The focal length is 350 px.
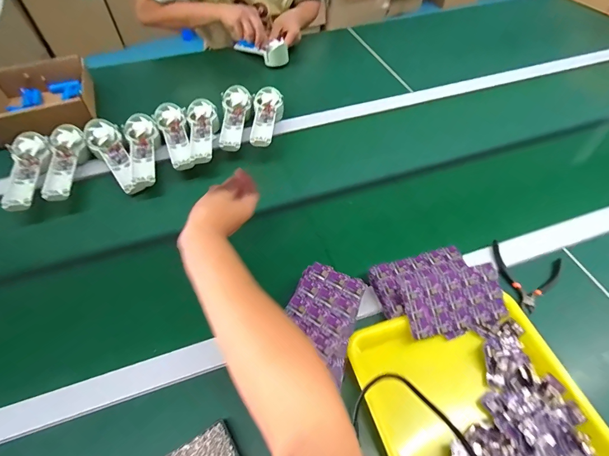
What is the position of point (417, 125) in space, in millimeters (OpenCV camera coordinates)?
(269, -245, 826)

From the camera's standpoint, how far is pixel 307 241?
63.1cm

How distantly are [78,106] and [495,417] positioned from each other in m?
0.858

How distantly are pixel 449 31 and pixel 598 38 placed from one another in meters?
0.598

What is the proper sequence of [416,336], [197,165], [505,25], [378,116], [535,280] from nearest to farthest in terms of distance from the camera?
[416,336] → [535,280] → [197,165] → [378,116] → [505,25]

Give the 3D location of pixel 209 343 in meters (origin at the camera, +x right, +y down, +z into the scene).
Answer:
(-0.129, 0.158, 0.472)

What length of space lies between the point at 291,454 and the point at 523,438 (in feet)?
0.930

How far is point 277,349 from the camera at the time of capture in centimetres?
38.0

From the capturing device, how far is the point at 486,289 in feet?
1.572

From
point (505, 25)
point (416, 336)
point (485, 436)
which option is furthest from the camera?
point (505, 25)

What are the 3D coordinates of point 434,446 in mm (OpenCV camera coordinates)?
(156, 263, 416)

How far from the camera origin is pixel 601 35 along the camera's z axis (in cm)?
118.3

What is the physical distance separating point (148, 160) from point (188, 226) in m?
0.321

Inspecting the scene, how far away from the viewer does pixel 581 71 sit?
899 millimetres

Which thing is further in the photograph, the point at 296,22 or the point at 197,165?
the point at 296,22

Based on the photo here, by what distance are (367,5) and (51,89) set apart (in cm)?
206.4

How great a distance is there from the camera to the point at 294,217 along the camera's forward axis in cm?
61.8

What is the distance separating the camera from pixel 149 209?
637 mm

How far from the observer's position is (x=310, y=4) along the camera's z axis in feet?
3.391

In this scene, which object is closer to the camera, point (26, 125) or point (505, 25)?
point (26, 125)

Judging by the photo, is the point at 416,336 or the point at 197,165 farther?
the point at 197,165

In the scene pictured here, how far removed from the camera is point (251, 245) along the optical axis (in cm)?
59.7

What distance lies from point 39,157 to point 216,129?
32.6 centimetres
